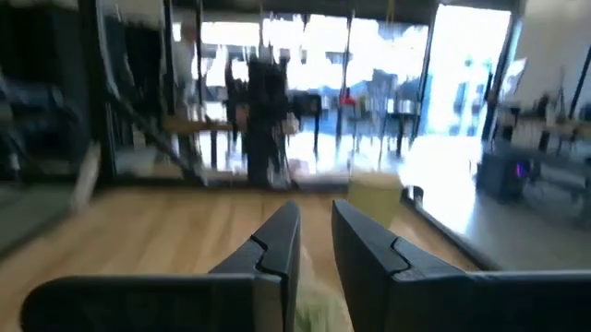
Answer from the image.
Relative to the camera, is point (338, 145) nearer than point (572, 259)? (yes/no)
no
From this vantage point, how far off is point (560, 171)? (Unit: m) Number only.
2.83
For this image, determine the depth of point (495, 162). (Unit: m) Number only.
3.22
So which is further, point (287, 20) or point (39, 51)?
point (287, 20)
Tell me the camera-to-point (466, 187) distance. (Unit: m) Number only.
3.51
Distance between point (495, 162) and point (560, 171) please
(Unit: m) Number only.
0.54
